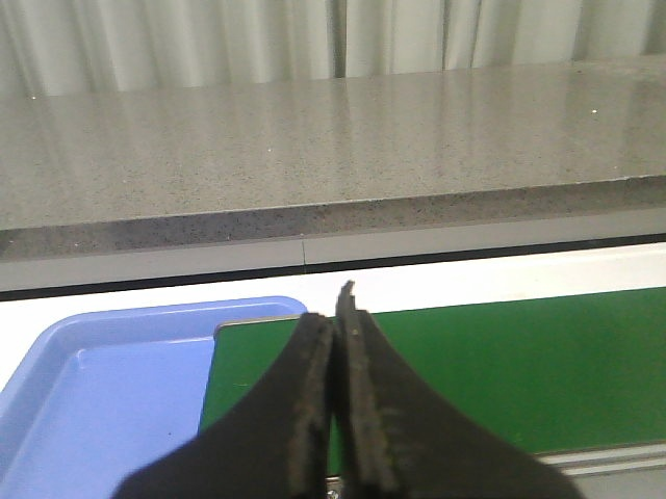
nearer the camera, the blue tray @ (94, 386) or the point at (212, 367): the point at (212, 367)
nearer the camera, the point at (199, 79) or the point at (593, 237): the point at (593, 237)
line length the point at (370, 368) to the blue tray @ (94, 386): 0.461 m
